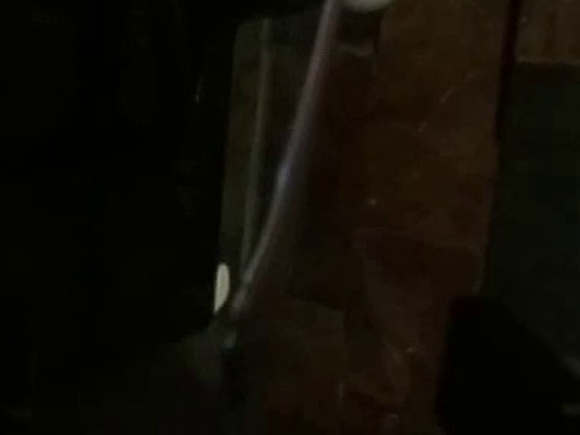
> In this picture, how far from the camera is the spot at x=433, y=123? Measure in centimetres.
41.0 cm.
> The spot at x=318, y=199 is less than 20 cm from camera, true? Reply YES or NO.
NO.
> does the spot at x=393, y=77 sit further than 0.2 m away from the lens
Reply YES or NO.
YES.
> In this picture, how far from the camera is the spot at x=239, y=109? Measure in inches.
17.4 in.
